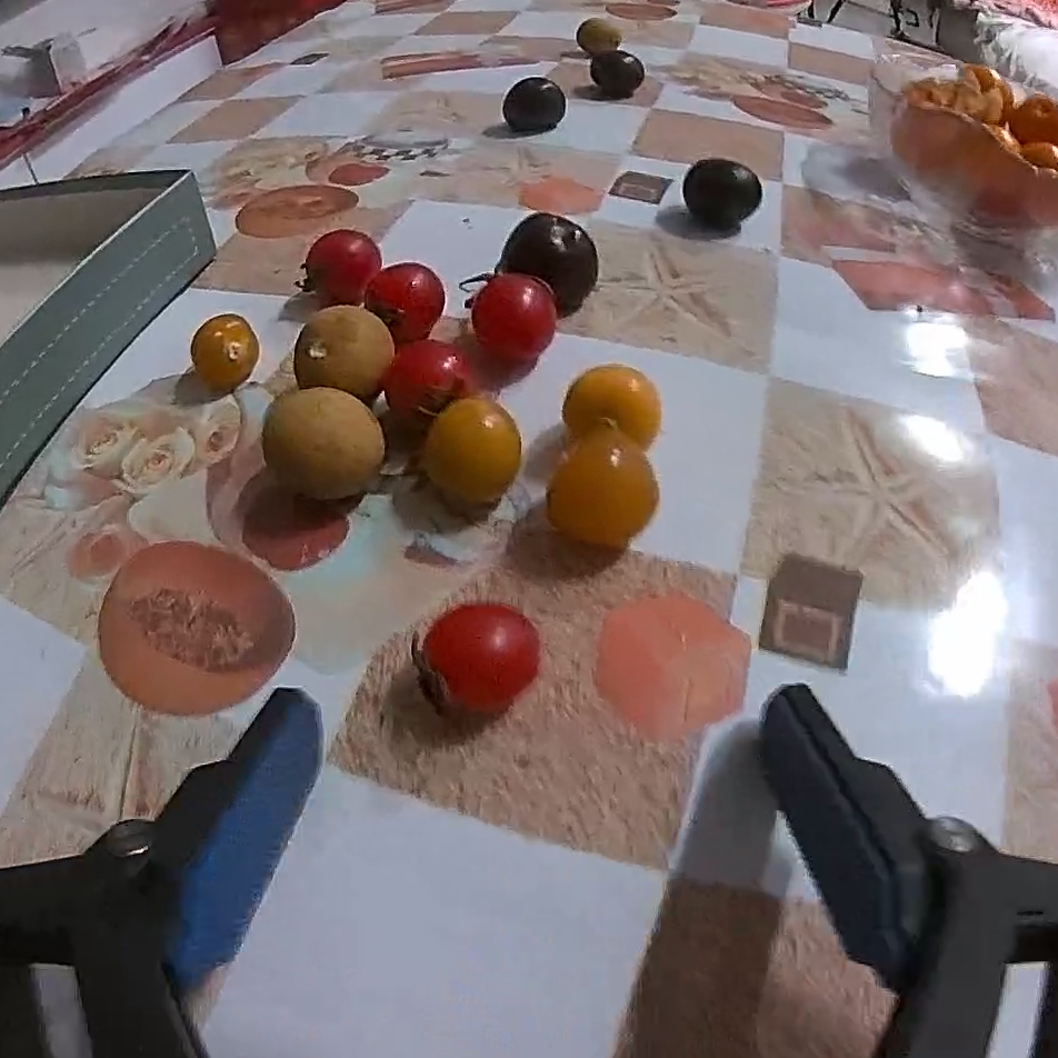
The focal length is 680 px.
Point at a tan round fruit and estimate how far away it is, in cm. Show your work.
Position in the image: (322, 440)
Endpoints: (323, 387), (323, 499)
Span in pixels = 499 - 387 = 112 px
Real span ≈ 2.4 cm
Distance = focal length × real span / span in pixels = 680 × 2.4 / 112 = 14.6 cm
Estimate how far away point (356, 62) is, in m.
0.352
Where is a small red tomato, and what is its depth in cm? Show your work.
Position in the image: (477, 656)
Endpoints: (413, 658), (539, 658)
Span in pixels = 539 - 413 = 126 px
Real span ≈ 2.2 cm
Distance = focal length × real span / span in pixels = 680 × 2.2 / 126 = 11.9 cm
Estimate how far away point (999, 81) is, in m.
0.214
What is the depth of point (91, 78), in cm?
133.1
